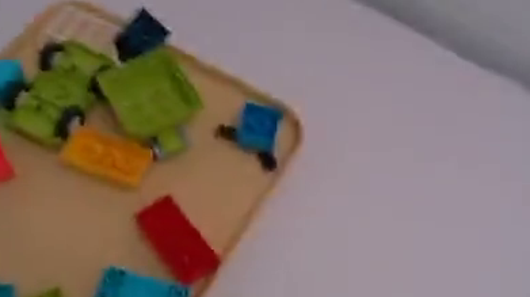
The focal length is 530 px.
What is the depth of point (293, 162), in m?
0.451
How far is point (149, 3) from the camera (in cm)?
51.3
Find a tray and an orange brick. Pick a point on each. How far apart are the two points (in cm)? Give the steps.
Tray: at (76, 236), depth ≈ 40.5 cm
Orange brick: at (107, 157), depth ≈ 41.5 cm
Difference in the image plane ≈ 6.5 cm
Depth difference = 41.5 - 40.5 = 1.0 cm
Total distance = √(difference in the image plane² + depth difference²) = √(6.5² + 1.0²) = 6.6 cm
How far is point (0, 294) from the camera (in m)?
0.366
